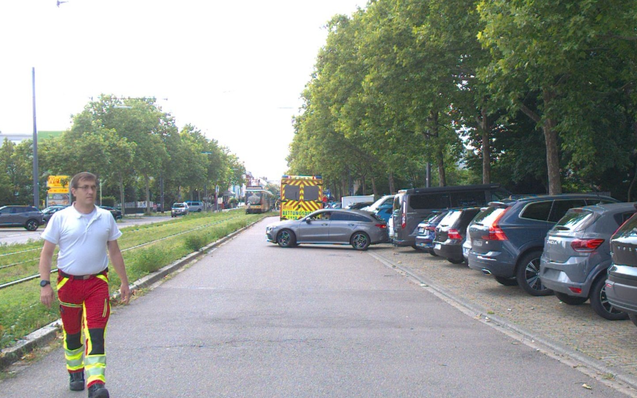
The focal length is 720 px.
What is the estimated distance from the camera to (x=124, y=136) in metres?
80.2

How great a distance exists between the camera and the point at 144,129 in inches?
3176

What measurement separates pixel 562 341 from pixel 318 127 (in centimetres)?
5774

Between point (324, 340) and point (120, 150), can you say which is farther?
point (120, 150)

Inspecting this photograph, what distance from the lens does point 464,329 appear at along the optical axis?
30.2 ft

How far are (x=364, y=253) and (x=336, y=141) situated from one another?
41.5 meters

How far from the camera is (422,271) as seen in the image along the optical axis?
55.7ft

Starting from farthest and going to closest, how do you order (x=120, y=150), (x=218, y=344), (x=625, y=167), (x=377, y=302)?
(x=120, y=150) > (x=625, y=167) > (x=377, y=302) > (x=218, y=344)

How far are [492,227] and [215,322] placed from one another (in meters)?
5.20

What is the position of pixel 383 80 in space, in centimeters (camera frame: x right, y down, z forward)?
(226, -392, 2481)

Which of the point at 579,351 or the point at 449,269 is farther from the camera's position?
the point at 449,269

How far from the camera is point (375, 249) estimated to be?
1023 inches

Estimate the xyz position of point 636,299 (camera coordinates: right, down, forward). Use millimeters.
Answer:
(3430, 1032, 7520)

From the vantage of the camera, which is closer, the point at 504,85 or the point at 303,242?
the point at 504,85

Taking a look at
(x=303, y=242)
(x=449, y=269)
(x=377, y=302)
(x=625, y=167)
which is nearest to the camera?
(x=377, y=302)

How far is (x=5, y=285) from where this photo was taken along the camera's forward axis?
14.2 meters

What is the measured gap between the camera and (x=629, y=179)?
3320 cm

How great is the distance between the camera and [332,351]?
7.73 metres

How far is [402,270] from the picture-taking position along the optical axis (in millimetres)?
17736

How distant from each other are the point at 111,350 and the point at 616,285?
215 inches

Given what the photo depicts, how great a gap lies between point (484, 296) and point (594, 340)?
4.11 m

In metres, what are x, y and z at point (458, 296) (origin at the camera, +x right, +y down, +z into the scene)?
(2.42, 1.62, 12.27)

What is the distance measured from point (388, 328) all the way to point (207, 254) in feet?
44.2
